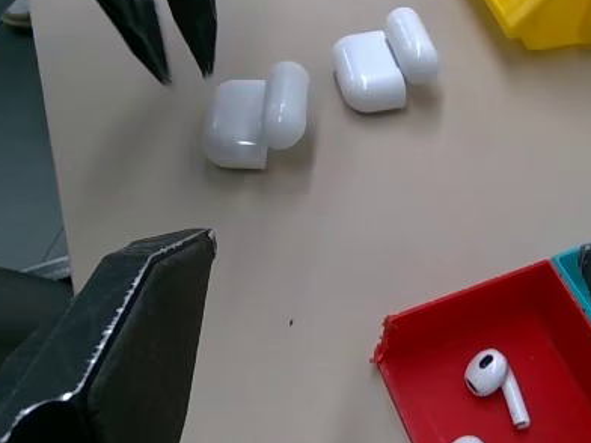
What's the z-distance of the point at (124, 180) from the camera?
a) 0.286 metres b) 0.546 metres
a
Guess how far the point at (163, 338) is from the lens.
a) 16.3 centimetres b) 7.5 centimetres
b
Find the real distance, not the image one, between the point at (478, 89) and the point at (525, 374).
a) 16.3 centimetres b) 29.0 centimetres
a
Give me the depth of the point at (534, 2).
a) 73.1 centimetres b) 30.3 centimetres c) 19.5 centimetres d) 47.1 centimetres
b
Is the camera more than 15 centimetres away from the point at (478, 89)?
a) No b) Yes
b
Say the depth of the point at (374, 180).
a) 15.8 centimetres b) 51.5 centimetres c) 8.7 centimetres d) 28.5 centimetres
d
